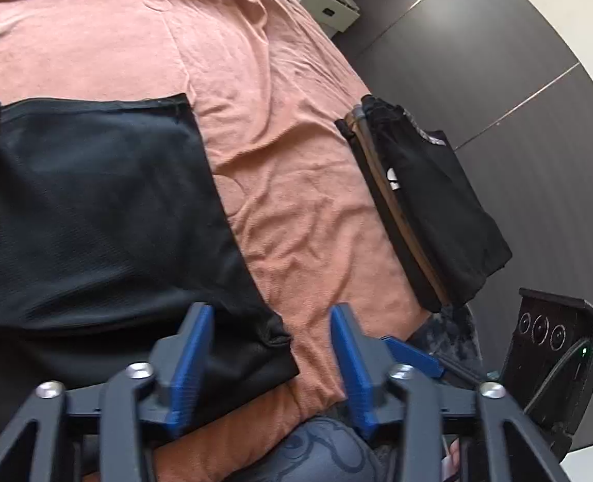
Measured from the camera, the black garment at (69, 209) is 19.1 centimeters away.
The scene depth at the blanket at (110, 23) is 29.1 centimeters.
A string stretched from the blanket at (110, 23) to the black garment at (69, 209) would measure 29.5 centimeters.
Pixel (416, 213) lies at roughly 42.2 centimeters from the camera.
From where the picture was taken, pixel (135, 20) is about 32.1 centimeters away.
distance from pixel (299, 419) to pixel (262, 57) is roughly 49.0 centimeters
The picture puts pixel (220, 73) at a depth of 37.5 centimeters.
Measured from the camera, the farther of pixel (381, 66) and pixel (262, 57) is pixel (381, 66).
